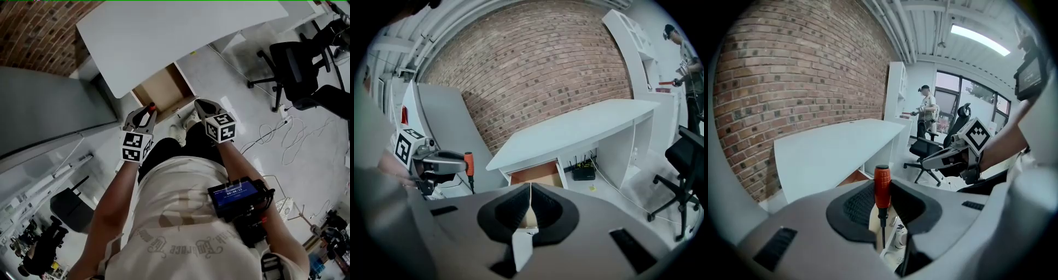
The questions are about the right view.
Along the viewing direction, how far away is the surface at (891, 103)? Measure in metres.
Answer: The surface at (891, 103) sits about 1.666 metres away.
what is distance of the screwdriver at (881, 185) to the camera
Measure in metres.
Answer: Looks like 0.100 metres.
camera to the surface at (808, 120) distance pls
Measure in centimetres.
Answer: Maybe 53.3 centimetres.
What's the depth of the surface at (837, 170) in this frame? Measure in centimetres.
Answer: About 24.8 centimetres from the camera.
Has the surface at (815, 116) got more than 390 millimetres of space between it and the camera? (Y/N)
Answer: Y
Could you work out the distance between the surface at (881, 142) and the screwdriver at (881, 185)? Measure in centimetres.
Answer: approx 38.9 centimetres
